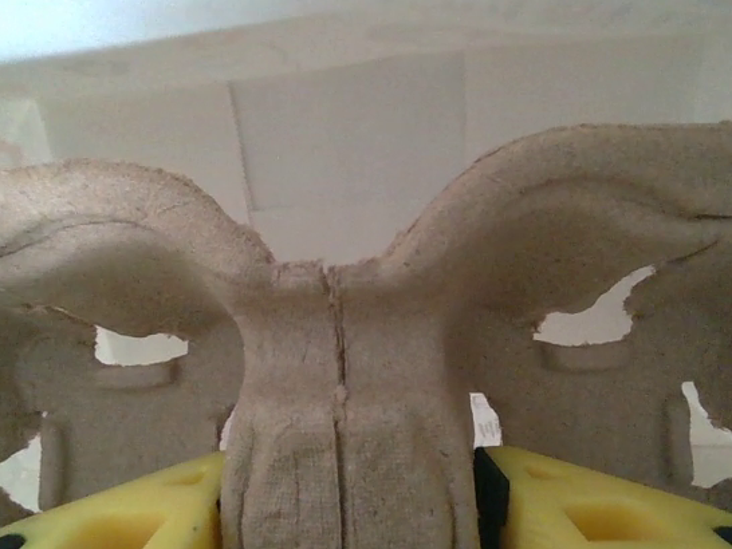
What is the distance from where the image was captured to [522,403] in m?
0.09

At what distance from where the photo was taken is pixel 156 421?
0.09m

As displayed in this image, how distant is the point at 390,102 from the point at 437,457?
0.415 feet

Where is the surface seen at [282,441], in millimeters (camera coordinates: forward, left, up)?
(66, 11, -21)

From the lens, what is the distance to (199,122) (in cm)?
17.2

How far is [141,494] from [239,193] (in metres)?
0.13

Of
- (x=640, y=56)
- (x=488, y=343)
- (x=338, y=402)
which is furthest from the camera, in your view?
(x=640, y=56)

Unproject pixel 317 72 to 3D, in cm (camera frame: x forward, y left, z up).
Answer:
(16.5, 1.6, 6.4)

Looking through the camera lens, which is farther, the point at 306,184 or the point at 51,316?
the point at 306,184

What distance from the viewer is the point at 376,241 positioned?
184mm

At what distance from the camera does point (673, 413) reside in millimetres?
99

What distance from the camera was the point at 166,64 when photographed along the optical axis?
16.6 centimetres

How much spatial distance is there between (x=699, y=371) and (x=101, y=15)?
188 millimetres

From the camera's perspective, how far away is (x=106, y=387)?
9.4 centimetres

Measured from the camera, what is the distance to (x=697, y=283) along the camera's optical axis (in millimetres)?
89

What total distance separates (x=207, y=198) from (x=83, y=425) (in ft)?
0.18

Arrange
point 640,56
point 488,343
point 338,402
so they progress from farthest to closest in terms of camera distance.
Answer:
point 640,56, point 488,343, point 338,402

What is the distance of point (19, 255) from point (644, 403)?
10.7 centimetres

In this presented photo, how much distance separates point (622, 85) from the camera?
0.16 m

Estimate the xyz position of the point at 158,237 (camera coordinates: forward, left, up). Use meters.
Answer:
(0.069, 0.027, 0.005)

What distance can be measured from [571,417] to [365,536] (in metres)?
0.05

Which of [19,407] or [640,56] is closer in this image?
[19,407]

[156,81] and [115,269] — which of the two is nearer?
[115,269]
